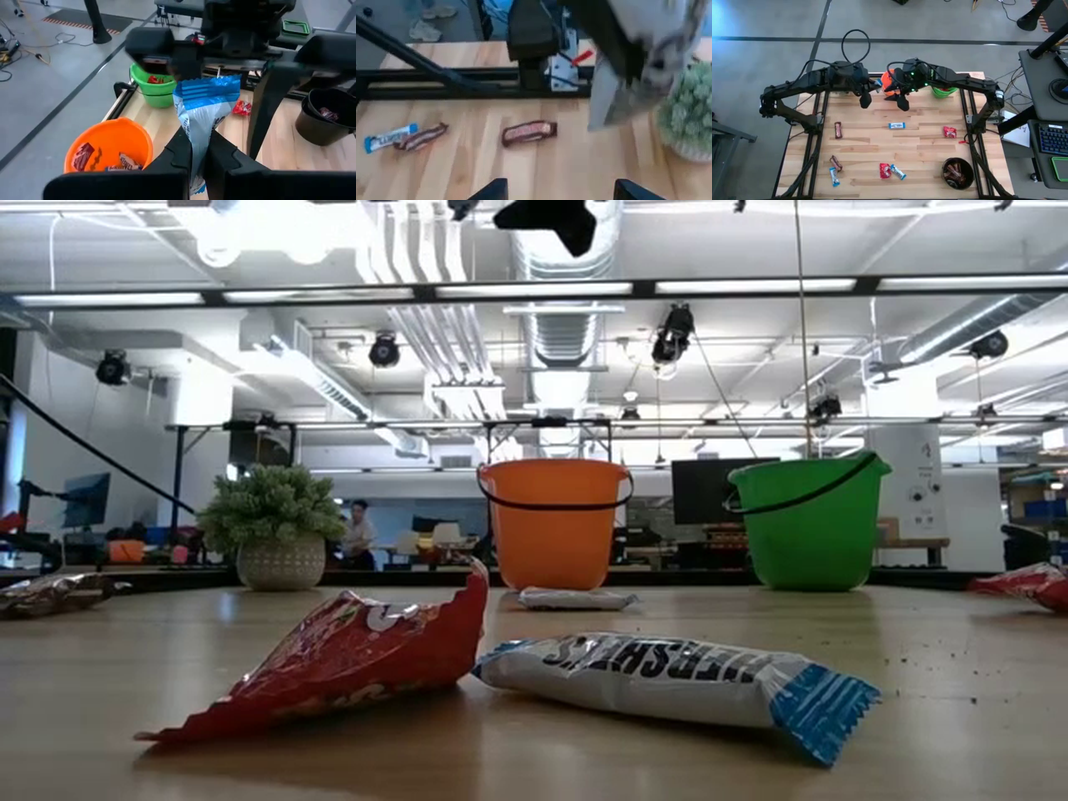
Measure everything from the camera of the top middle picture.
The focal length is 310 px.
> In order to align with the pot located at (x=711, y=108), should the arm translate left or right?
Right, I think.
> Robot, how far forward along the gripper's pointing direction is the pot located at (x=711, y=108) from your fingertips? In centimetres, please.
28.9 centimetres along the approach axis.
